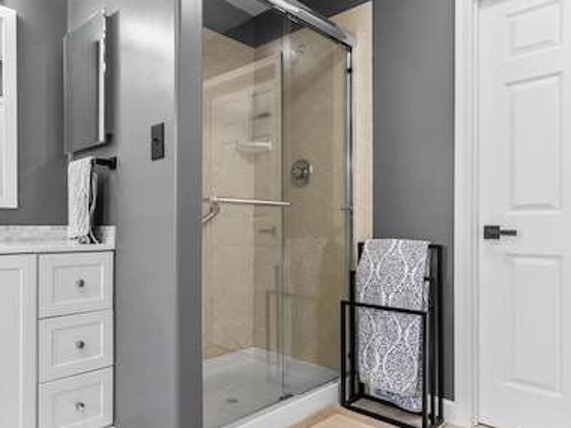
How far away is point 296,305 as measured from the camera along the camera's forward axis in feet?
7.92

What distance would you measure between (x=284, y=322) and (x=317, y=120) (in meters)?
1.13

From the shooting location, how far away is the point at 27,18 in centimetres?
200

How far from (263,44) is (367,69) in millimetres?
618

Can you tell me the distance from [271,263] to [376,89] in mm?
1111

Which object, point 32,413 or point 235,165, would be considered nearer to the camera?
point 32,413

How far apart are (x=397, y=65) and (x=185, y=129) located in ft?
4.51

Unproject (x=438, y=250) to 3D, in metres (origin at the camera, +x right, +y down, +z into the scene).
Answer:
(0.73, 0.18, 2.21)

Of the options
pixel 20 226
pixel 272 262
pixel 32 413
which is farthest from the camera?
pixel 272 262

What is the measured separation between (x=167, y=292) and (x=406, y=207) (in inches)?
54.0

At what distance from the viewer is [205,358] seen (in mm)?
1751

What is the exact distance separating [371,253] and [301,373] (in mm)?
738

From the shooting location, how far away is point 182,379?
148 cm

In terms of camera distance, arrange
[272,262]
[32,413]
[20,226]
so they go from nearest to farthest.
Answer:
[32,413]
[20,226]
[272,262]

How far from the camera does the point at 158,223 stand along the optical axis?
1577mm

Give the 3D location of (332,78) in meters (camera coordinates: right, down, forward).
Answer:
(0.25, -0.76, 2.54)

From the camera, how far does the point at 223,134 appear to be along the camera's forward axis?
6.91 ft

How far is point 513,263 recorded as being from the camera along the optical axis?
6.94ft

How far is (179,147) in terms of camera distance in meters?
1.50

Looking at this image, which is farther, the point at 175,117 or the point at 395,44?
the point at 395,44

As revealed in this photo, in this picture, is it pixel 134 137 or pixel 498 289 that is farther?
pixel 498 289

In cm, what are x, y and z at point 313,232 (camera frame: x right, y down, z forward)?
(14, 10, 246)

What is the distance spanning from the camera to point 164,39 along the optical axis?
157 centimetres
